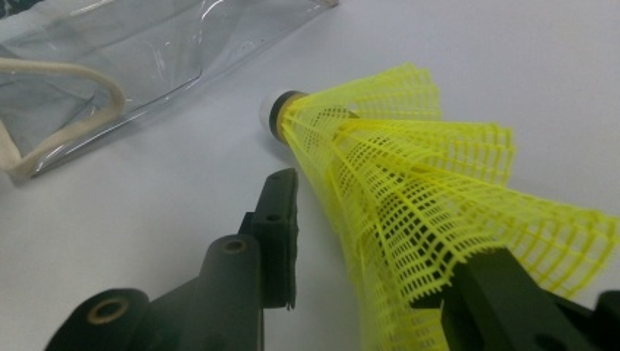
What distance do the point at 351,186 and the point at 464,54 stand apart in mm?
154

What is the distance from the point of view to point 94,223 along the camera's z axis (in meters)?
0.149

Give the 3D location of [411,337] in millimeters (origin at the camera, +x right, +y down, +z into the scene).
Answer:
(23, 36, 70)

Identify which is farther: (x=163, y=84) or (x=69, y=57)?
(x=69, y=57)

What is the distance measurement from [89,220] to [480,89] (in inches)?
8.31

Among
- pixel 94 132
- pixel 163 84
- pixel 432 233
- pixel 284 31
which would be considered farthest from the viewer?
pixel 284 31

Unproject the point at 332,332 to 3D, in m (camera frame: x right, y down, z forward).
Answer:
(0.008, 0.054, 0.109)

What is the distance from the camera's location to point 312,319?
112 millimetres

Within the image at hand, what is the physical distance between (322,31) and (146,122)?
0.135 meters

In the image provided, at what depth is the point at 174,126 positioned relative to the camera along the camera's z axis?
185mm

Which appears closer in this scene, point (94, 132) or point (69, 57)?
point (94, 132)

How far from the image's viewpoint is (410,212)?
0.076 m

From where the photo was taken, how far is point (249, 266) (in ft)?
0.211

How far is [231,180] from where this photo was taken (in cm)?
15.5

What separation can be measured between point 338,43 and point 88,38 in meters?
0.215

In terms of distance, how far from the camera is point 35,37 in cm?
28.0

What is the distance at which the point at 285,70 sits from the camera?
0.206 metres
